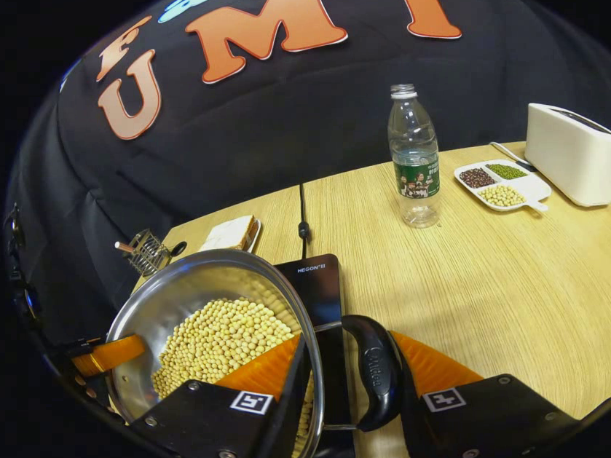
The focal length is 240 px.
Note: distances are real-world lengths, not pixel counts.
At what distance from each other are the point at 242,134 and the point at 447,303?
55.6 cm

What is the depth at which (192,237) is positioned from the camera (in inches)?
20.27

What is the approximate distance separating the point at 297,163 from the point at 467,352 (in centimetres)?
55.3

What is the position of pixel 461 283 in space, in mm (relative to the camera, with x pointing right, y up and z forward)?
(169, -69, 208)

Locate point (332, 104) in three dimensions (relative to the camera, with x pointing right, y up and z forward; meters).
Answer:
(0.049, 0.326, 0.466)

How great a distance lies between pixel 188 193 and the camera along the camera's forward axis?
2.063 feet

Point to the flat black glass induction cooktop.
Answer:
(316,287)

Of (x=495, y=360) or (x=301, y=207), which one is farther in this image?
(x=301, y=207)

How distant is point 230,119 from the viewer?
1.582ft

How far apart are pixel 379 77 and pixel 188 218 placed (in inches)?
27.74

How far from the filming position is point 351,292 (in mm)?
263

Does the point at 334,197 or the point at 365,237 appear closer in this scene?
the point at 365,237

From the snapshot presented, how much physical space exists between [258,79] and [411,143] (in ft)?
1.33

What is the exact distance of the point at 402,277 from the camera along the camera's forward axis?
0.25 m

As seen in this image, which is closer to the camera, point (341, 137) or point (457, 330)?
point (457, 330)

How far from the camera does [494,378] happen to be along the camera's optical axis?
5.2 centimetres

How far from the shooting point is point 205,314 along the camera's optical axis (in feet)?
0.77

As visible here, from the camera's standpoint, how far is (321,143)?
53.4 cm
